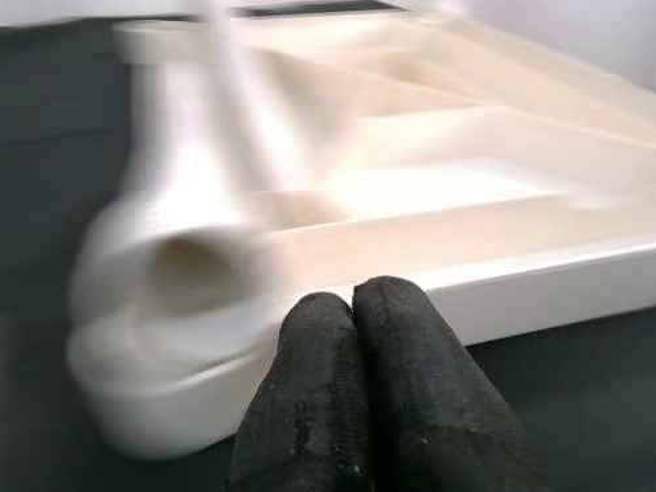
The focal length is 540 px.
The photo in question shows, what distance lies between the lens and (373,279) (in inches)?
3.69

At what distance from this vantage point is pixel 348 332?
80mm

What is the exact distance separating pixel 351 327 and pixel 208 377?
0.079 metres

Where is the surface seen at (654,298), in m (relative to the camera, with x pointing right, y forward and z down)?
(0.140, 0.229, 0.022)

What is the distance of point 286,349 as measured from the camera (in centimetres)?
7.5

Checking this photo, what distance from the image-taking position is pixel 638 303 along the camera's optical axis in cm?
22.6

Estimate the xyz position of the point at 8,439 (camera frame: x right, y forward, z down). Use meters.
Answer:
(-0.109, 0.180, 0.067)

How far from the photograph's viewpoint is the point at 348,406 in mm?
65

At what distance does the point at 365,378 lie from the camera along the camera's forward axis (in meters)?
0.074

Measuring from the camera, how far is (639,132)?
331mm

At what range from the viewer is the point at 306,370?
0.069 m

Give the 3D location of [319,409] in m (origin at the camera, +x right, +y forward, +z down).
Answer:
(-0.001, 0.063, 0.019)

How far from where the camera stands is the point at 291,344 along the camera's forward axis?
76 mm
